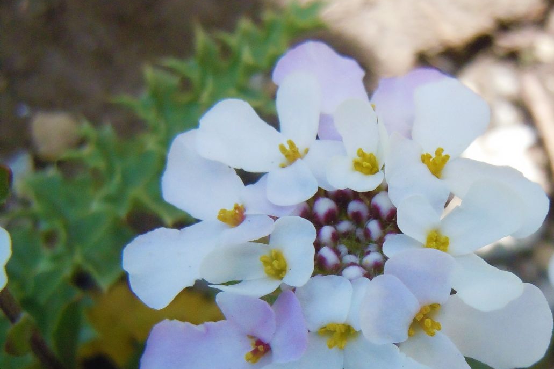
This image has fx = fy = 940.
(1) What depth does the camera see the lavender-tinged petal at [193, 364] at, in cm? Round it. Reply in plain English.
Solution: The depth is 10 cm.
